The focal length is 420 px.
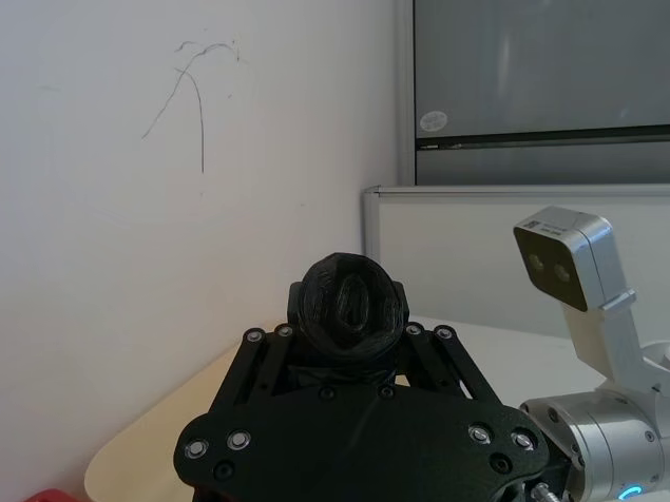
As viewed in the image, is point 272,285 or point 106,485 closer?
point 106,485

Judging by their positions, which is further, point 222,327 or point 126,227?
point 222,327

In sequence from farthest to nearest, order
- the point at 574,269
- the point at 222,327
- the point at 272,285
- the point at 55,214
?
1. the point at 272,285
2. the point at 222,327
3. the point at 55,214
4. the point at 574,269

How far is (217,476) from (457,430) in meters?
0.062

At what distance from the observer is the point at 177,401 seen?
47.4 cm

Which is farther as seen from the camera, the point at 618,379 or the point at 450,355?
the point at 618,379

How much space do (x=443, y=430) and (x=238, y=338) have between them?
48.5cm

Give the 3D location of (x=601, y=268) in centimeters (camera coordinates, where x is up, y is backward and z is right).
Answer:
(-0.8, -18.4, 11.9)

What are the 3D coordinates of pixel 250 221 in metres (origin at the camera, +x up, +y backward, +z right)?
(0.037, -0.537, -0.109)

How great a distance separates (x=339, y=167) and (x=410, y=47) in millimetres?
383

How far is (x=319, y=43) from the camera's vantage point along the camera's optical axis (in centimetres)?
60.6

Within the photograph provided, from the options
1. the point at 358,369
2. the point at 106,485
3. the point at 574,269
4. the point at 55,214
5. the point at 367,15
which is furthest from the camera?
the point at 367,15

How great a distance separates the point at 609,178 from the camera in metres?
0.818

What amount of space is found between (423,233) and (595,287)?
61.2 cm

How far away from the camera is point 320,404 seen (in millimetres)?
118

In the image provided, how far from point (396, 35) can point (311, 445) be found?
91.2 centimetres

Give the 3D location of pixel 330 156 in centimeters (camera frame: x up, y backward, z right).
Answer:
(15.6, -68.7, -0.7)

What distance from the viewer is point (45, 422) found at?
0.346 metres

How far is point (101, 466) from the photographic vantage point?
0.372 metres

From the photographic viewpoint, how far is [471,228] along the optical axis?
752 mm

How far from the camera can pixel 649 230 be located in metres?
0.638

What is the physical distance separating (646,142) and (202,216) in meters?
0.819

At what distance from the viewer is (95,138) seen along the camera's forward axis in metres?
0.339
